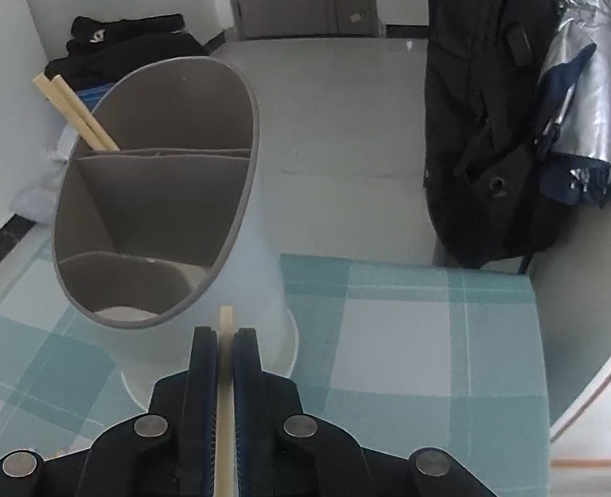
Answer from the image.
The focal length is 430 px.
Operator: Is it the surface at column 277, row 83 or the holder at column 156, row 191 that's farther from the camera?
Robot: The surface at column 277, row 83
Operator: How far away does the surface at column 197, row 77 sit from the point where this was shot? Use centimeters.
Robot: Approximately 19.8 centimeters
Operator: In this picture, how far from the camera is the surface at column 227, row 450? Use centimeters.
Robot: Approximately 11.6 centimeters
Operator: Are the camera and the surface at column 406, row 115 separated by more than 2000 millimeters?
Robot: No
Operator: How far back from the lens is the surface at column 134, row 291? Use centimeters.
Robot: Approximately 17.9 centimeters
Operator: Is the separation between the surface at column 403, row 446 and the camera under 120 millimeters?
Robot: No
